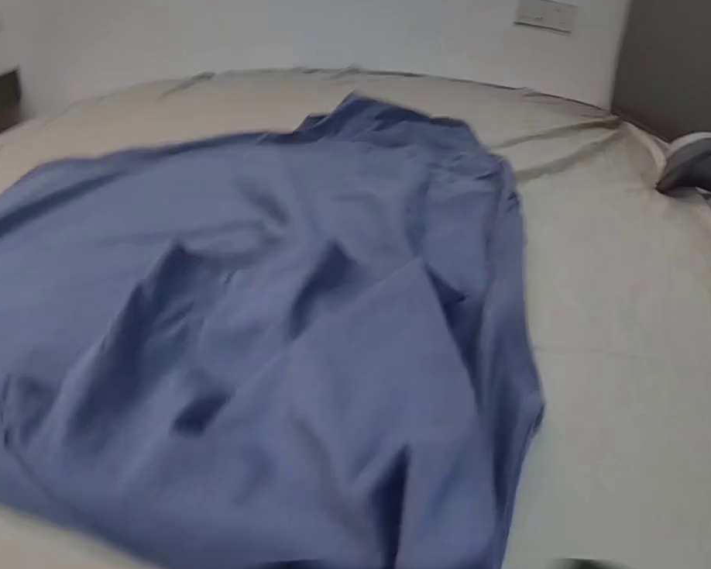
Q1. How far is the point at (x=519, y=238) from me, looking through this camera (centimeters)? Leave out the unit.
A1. 26.9

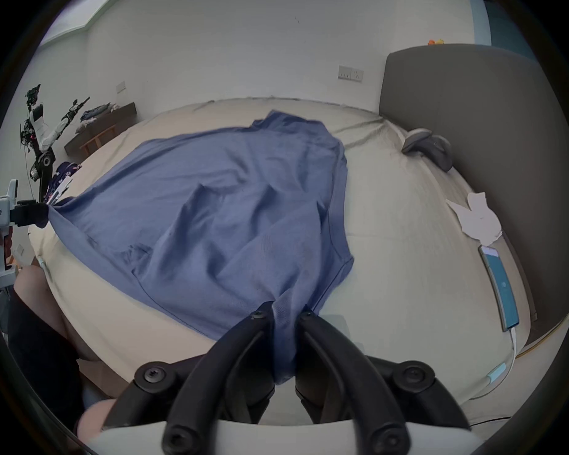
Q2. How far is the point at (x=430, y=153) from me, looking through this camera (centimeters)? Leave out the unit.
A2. 39.3

